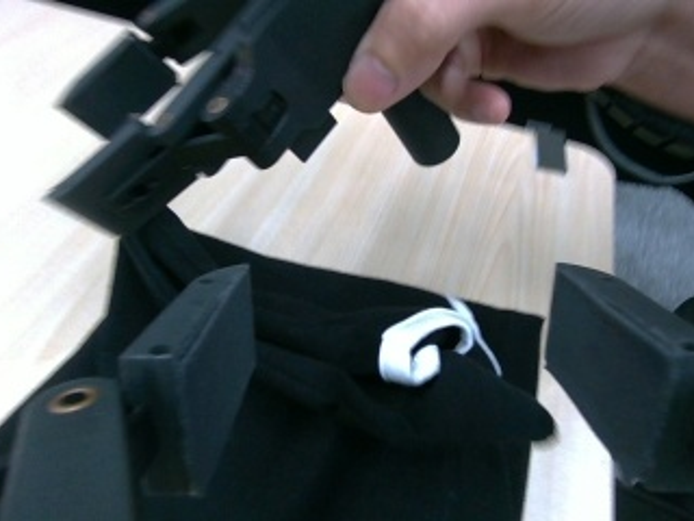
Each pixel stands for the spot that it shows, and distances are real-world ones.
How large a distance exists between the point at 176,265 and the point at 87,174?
11.0cm

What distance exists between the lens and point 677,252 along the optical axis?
1169 mm

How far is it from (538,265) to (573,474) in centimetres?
11.7

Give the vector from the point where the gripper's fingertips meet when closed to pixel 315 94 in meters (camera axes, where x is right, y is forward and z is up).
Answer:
(-0.022, 0.016, 0.053)

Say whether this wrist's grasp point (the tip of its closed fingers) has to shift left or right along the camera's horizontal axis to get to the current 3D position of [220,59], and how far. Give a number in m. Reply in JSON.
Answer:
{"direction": "left", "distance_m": 0.047}

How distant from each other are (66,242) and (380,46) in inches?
8.59

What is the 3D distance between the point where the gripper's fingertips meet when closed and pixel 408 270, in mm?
156

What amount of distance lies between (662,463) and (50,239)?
29.0cm

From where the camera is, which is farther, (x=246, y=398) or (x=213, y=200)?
(x=213, y=200)

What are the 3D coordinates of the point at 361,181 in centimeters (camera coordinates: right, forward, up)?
(1.0, 30.9, 5.2)

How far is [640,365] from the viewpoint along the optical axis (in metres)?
0.07

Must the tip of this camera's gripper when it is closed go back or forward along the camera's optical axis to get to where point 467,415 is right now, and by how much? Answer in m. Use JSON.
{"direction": "forward", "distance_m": 0.096}

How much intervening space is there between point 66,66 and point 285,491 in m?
0.35

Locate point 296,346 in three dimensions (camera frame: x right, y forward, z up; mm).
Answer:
(-25, 234, -42)

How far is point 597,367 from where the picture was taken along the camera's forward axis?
0.08m

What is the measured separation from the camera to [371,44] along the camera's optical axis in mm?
128

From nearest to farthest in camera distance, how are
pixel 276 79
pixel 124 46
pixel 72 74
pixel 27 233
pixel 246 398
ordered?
pixel 276 79 → pixel 124 46 → pixel 246 398 → pixel 27 233 → pixel 72 74

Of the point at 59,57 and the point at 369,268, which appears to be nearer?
the point at 369,268

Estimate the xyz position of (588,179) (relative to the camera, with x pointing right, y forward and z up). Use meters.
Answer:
(0.172, 0.326, 0.058)

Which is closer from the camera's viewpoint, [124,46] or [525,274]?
[124,46]

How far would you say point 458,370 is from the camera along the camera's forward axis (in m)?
0.22

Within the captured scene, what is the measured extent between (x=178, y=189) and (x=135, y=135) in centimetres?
2.1

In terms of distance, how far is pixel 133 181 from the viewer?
136 mm

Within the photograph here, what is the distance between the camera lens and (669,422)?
0.218ft

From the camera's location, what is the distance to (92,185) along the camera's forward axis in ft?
0.44

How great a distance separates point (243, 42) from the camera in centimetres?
12.0

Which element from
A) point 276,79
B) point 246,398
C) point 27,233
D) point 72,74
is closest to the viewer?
point 276,79
